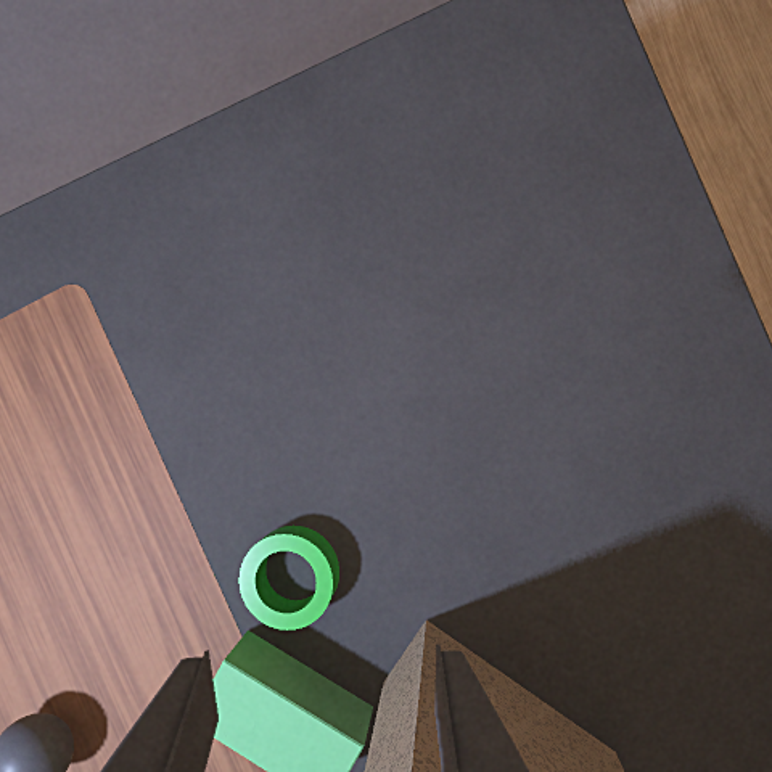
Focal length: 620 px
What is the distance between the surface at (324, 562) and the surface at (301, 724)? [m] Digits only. 0.075
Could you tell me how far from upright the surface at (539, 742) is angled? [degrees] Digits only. 0
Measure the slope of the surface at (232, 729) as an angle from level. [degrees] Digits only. 0
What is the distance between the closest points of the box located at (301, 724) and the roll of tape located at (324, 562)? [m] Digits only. 0.017
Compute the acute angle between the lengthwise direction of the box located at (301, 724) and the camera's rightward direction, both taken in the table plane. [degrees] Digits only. 29
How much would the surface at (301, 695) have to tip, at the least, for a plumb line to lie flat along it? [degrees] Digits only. 0
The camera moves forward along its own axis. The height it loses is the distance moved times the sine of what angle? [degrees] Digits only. 84
